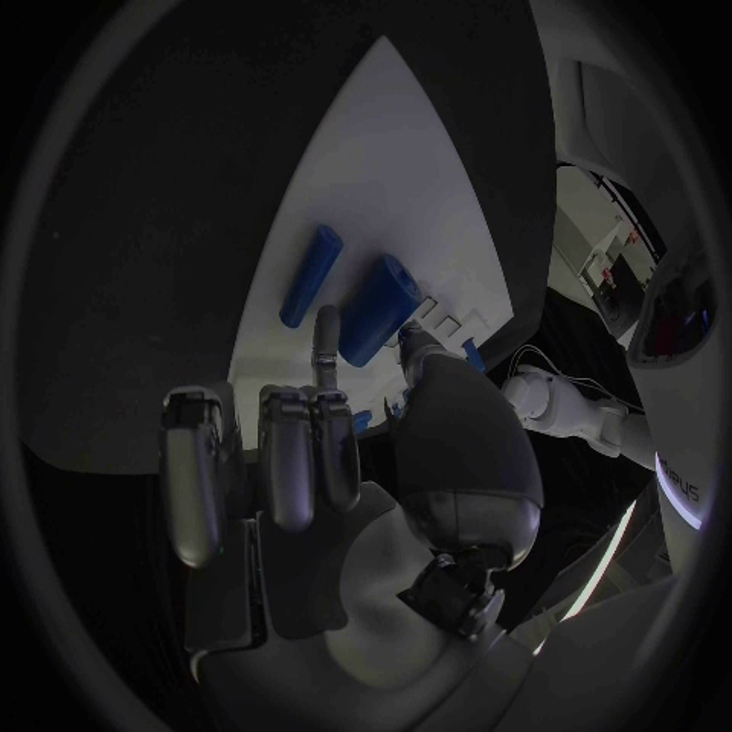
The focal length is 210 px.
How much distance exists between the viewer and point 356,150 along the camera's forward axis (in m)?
0.07

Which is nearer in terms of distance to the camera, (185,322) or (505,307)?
(185,322)

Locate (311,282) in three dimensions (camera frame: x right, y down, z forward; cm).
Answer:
(-2.5, -3.4, 10.0)

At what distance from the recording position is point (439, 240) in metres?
0.13

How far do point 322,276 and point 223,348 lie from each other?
8.6 cm

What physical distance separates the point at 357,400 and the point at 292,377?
5.27 inches

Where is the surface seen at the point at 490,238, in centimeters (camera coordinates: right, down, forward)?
(11.3, -8.8, 14.5)

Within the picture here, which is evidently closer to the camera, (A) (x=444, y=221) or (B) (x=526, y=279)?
(A) (x=444, y=221)

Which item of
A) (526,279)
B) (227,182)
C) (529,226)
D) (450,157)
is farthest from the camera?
(526,279)

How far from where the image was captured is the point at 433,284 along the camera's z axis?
0.531 ft

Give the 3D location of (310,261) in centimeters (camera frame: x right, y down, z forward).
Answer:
(-2.5, -4.1, 9.4)

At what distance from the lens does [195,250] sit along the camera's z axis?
0.242 feet

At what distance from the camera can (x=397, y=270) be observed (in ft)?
0.37

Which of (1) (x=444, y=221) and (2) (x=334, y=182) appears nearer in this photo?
(2) (x=334, y=182)

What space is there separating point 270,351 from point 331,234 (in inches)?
3.43

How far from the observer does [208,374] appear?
13.5cm

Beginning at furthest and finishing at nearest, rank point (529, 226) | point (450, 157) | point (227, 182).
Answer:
point (529, 226)
point (450, 157)
point (227, 182)

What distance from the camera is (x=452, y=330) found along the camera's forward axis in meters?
0.20

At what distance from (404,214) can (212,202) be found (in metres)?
0.10

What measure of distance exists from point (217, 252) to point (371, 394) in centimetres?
25.3

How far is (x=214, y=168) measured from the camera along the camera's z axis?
0.178 ft

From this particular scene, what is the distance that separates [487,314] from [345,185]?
257mm

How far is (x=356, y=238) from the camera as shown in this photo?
0.10 m
